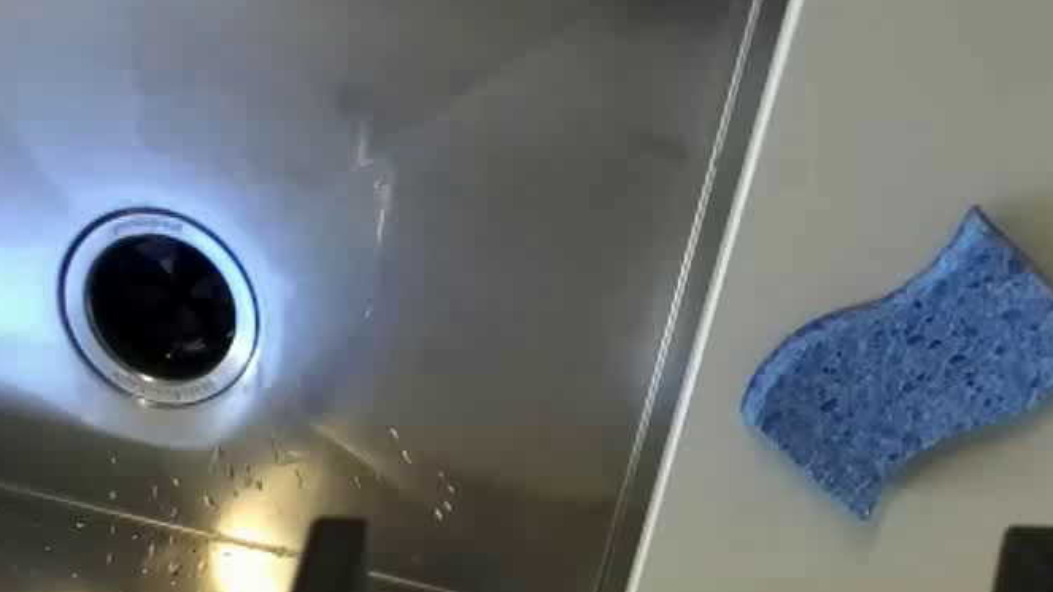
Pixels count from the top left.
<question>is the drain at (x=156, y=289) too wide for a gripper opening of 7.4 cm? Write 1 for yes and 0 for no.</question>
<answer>1</answer>
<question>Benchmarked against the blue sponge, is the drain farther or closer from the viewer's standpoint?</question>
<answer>farther</answer>
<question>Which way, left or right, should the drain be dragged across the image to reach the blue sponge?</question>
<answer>right</answer>
